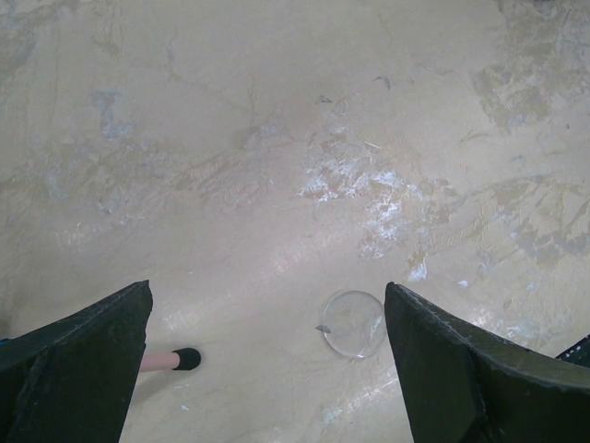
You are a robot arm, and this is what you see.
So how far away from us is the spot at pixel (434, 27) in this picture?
about 45.3 centimeters
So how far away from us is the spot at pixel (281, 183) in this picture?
about 40.6 centimeters
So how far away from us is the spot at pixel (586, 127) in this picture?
about 44.4 centimeters
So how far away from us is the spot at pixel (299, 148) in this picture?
about 41.4 centimeters
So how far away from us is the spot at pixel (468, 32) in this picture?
about 45.5 centimeters
